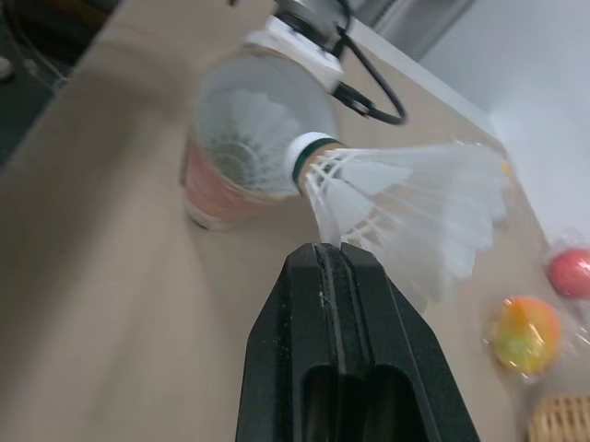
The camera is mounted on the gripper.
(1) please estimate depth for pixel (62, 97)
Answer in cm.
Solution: Roughly 26.1cm.
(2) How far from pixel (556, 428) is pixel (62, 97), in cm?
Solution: Roughly 51.8cm.
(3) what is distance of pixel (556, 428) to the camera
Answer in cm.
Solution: Roughly 34.2cm.
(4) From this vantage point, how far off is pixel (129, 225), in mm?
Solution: Roughly 239mm.
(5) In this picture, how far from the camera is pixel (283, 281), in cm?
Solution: Roughly 7.4cm.
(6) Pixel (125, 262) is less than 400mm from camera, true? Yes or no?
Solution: Yes.
